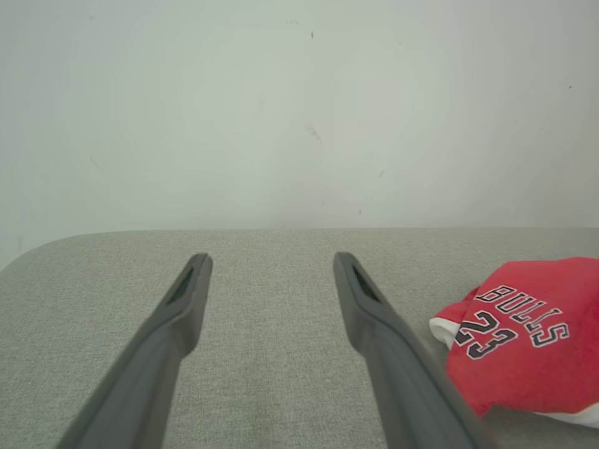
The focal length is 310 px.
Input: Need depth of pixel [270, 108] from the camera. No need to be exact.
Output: 22 inches
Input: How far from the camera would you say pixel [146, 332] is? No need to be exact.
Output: 3 inches
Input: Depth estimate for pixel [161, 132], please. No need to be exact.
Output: 22 inches
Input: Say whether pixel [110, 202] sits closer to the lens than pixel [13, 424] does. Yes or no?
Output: No
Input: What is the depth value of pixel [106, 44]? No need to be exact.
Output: 18 inches
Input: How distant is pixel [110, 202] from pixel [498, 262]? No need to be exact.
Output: 26 inches
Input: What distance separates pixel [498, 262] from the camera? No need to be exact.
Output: 14 inches
